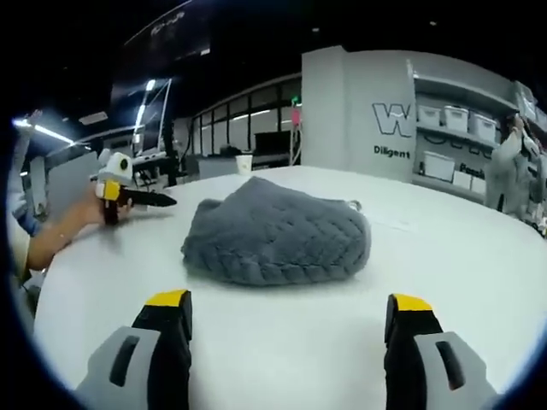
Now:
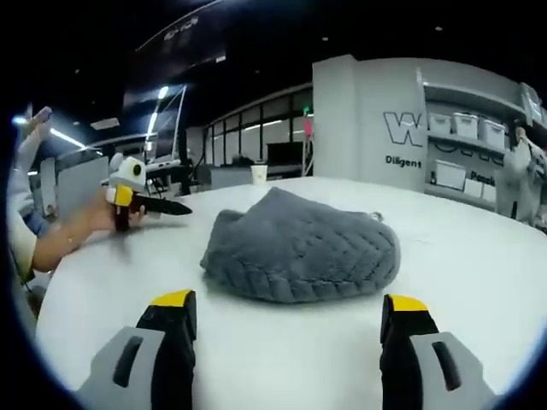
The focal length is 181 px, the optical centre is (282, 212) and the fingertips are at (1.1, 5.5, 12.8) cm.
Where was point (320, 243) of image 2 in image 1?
[290, 229]
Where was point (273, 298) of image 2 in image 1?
[244, 281]
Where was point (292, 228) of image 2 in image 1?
[265, 215]
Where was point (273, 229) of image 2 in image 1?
[248, 215]
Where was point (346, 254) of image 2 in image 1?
[314, 240]
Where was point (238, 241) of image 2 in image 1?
[214, 227]
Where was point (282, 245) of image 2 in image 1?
[255, 231]
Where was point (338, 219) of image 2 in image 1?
[312, 207]
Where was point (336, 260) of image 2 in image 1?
[304, 245]
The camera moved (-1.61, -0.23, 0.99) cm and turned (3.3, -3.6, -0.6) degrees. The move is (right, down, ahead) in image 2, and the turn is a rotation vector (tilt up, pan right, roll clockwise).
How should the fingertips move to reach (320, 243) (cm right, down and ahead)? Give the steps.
Match in image 1: (290, 229)
Lens distortion: small
Without the rotation = (290, 229) rotated by (-3.3, 3.6, 0.6) degrees = (301, 240)
Shift in x = 301 - 320 = -19 px
Pixels from centre = 301 - 282 = 19 px
Depth = (focal length * move right - pixels from centre * move ahead) / shift = (181 * (-1.61) - 19 * 0.99) / (-19) = (-291.41 - 18.81) / (-19) = -310.22 / (-19) = 16.3 cm
Right of the camera = (x - centre x) * depth / focal length = (320 - 282) * 16.3 / 181 = 3.4 cm
Down from the camera = (y - centre y) * depth / focal length = (243 - 212) * 16.3 / 181 = 2.8 cm
Offset = (right, down, depth) - fingertips = (3.4, 2.8, 16.3) - (1.1, 5.5, 12.8) = (2.3, -2.7, 3.5) cm
Would the fingertips close on that exact spot? no
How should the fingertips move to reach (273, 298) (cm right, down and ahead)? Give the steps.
Match in image 1: (244, 281)
Lens distortion: small
Without the rotation = (244, 281) rotated by (-3.3, 3.6, 0.6) degrees = (254, 292)
Shift in x = 254 - 273 = -19 px
Pixels from centre = 254 - 282 = -28 px
Depth = (focal length * move right - pixels from centre * move ahead) / shift = (181 * (-1.61) - (-28) * 0.99) / (-19) = (-291.41 - (-27.72)) / (-19) = -263.69 / (-19) = 13.9 cm
Right of the camera ~ -0.8 cm
Down from the camera ~ 7.2 cm
Offset = (right, down, depth) - fingertips = (-0.8, 7.2, 13.9) - (1.1, 5.5, 12.8) = (-1.9, 1.7, 1.1) cm
Would the fingertips close on that exact spot? maybe
